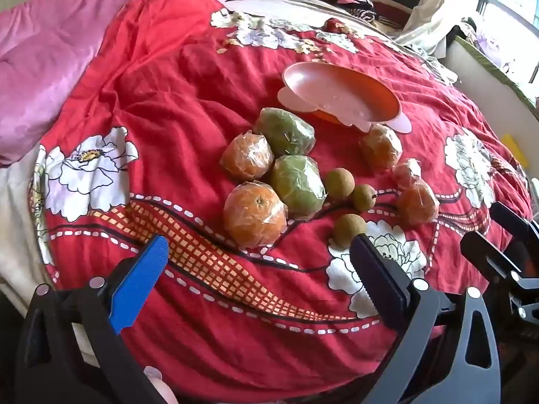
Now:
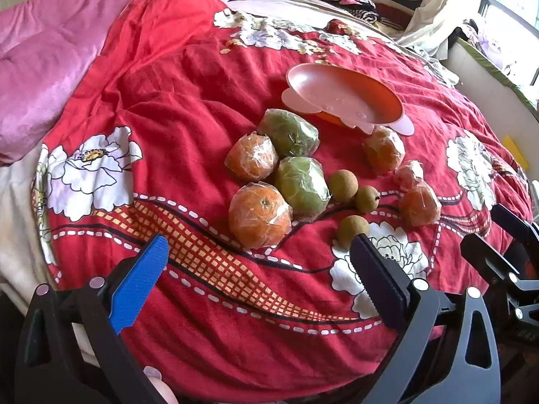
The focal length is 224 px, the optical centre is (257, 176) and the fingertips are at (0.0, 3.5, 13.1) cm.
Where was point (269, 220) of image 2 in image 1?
[263, 219]
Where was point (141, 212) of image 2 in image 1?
[137, 212]
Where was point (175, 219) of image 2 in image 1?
[170, 218]
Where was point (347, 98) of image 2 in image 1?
[344, 96]
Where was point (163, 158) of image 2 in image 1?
[159, 158]
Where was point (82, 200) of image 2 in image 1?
[79, 200]
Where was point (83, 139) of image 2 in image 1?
[80, 140]
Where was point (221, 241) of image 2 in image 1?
[216, 241]
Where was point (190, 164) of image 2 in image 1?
[185, 164]
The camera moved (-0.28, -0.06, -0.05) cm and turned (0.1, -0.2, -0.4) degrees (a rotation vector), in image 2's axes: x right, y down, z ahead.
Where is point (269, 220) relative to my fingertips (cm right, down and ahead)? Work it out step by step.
Match in image 1: (263, 219)
Lens distortion: small
Without the rotation = (263, 219) rotated by (-0.1, 0.2, 0.4) degrees = (263, 219)
Disparity in x = 263 - 269 = -6 px, too small to triangulate
Depth by eye: about 12.9 cm
Right of the camera = (x - centre x) * depth / focal length = (269 - 257) * 12.9 / 224 = 0.7 cm
Down from the camera = (y - centre y) * depth / focal length = (220 - 176) * 12.9 / 224 = 2.5 cm
Offset = (right, down, depth) - fingertips = (0.7, 2.5, 12.9) - (0.0, 3.5, 13.1) = (0.7, -1.0, -0.2) cm
Between the fingers? yes
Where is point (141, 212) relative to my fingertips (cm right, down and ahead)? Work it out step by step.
Match in image 1: (137, 212)
Lens distortion: too large to triangulate
Depth by eye: about 14.7 cm
Right of the camera: about -8.5 cm
Down from the camera: about 2.7 cm
Offset = (right, down, depth) - fingertips = (-8.5, 2.7, 14.7) - (0.0, 3.5, 13.1) = (-8.5, -0.8, 1.6) cm
Between the fingers? no
